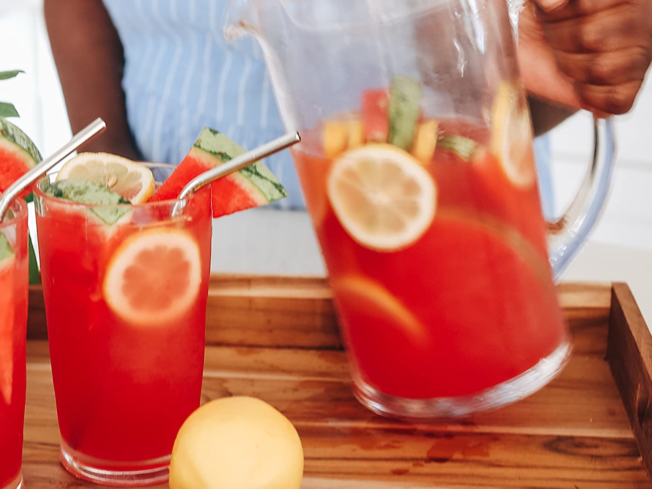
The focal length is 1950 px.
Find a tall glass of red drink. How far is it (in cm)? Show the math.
Location: (124, 326)
Endpoints: (121, 484), (152, 167)
Apparent size = sqrt((152 - 121)^2 + (484 - 167)^2) = 319 px
Physical size: about 15.5 cm
Distance from the camera = focal length * physical size / apparent size = 1950 * 15.5 / 319 = 94.7 cm
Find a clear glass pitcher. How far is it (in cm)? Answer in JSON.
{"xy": [422, 158], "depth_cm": 94.4}
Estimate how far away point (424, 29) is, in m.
0.945
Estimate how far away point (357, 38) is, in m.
0.949
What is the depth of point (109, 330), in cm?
94.3
